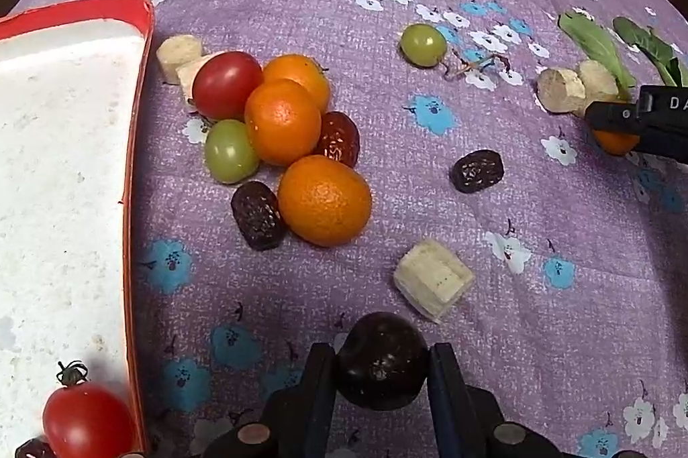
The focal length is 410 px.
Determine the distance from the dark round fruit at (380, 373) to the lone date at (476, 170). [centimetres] About 11.9 cm, straight-line.
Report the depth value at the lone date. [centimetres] Estimated at 19.1 cm.
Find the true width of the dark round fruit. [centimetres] Just about 2.5 cm.
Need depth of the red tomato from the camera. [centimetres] 9.2 cm.
